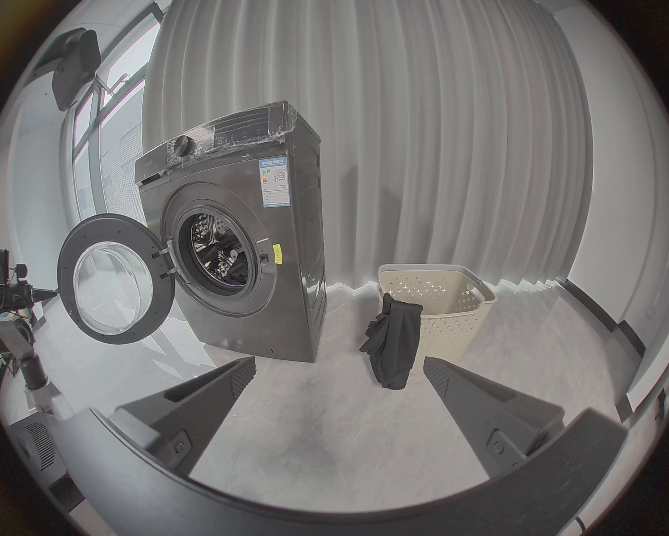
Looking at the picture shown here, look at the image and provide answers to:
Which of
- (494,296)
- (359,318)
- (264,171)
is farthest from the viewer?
(359,318)

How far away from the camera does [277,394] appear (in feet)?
1.808

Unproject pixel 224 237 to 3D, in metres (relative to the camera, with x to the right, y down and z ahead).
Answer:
(-0.537, -0.144, 0.792)

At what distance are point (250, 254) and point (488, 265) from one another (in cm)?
139.6

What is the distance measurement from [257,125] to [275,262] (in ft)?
1.093

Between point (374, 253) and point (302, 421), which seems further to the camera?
point (374, 253)

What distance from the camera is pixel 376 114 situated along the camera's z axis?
71.3 centimetres

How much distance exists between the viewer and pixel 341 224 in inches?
39.72

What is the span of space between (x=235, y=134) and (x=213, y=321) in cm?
64.7

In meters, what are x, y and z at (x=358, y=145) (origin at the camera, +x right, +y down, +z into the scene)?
(0.110, -0.571, 0.745)

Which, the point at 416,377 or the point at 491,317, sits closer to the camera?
the point at 416,377

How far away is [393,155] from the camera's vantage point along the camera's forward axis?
78.4cm

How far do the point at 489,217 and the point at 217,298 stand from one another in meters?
1.400

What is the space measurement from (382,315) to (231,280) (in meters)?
0.562

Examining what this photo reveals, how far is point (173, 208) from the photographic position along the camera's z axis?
42.5cm

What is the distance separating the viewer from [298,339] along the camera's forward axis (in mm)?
598

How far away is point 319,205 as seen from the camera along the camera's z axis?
69.8cm

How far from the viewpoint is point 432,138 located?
706 mm

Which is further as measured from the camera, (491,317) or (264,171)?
(491,317)

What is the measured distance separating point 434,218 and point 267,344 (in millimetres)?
982

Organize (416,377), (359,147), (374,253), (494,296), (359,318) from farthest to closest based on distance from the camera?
(374,253), (359,318), (359,147), (416,377), (494,296)

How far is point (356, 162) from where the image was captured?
790 millimetres

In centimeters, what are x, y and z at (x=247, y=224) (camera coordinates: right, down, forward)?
(-22.4, -11.0, 43.1)
